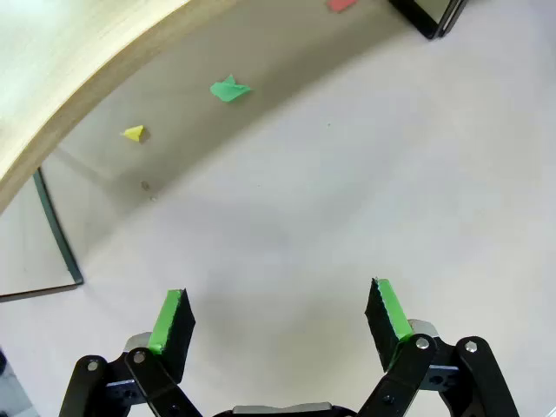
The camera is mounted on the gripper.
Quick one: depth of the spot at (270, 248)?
Around 21.1 cm
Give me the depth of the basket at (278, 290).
Not in the image
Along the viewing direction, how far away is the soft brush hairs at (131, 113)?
Not found
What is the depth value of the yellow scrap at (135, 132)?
Around 22.8 cm
